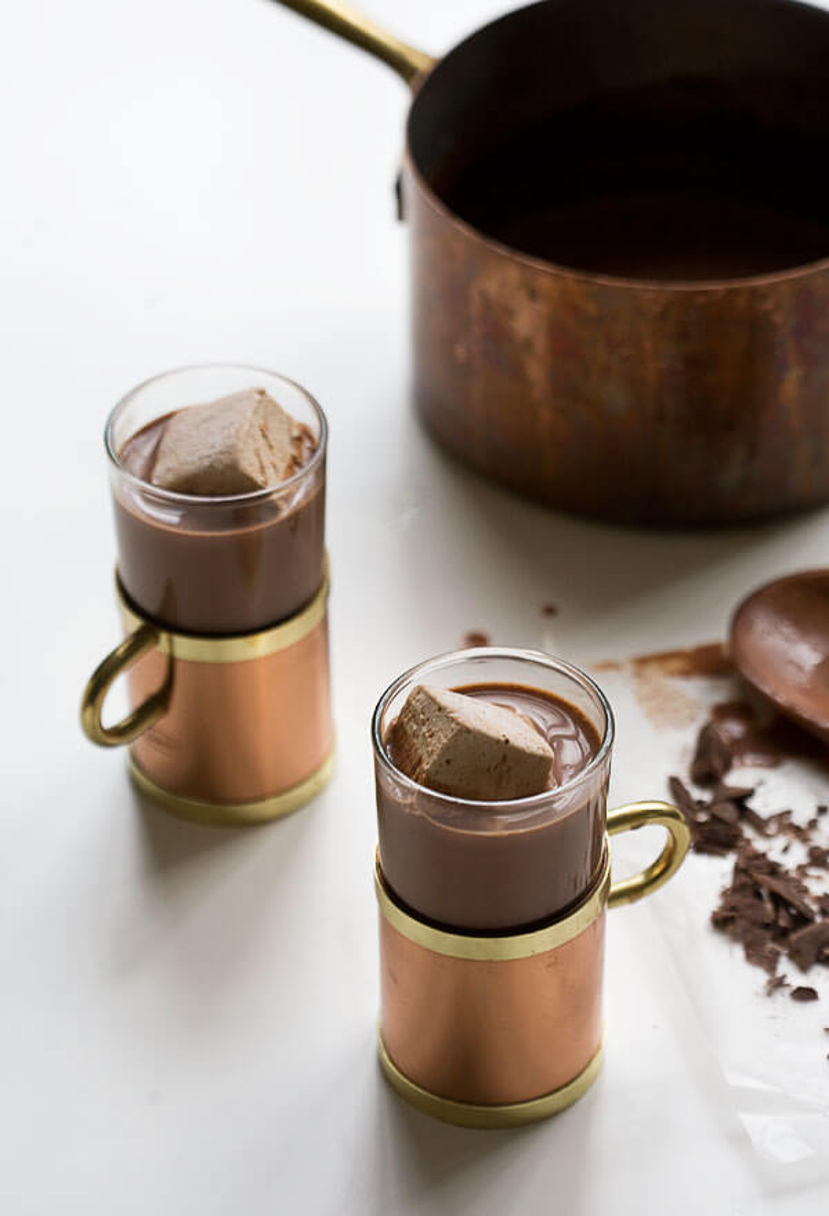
Say the depth of the hot chocolate in glass mug at (x=496, y=885). Roughly is fine. Tell me briefly. -> Maybe 71 centimeters.
Estimate the distance from the camera to the copper mug sleeve at (x=506, y=998). Roughly is fine. Tell me briefly. -> Roughly 73 centimeters.
Depth estimate for the glass rim of mug at (x=493, y=655), please. Roughly is fine. Tell me briefly. -> 75 centimeters from the camera.
What distance is the brass mug handle at (x=105, y=683) from the camera at? Roughly is fine. Tell me briefly. -> The depth is 80 centimeters.
Estimate depth: the spot at pixel (x=793, y=751). Roughly is fine. Tell me briefly. -> 87 centimeters.
